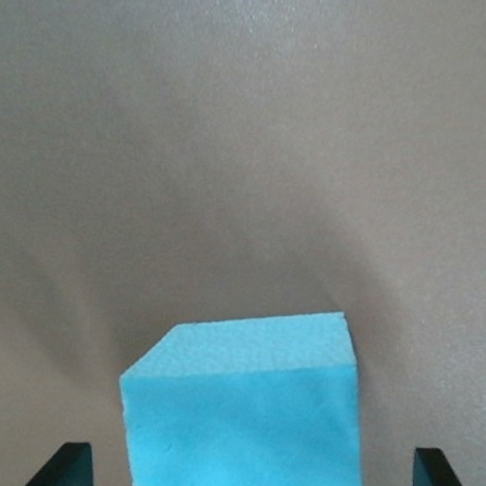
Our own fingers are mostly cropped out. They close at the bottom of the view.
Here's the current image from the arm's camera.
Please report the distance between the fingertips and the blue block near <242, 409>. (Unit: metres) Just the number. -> 0.041
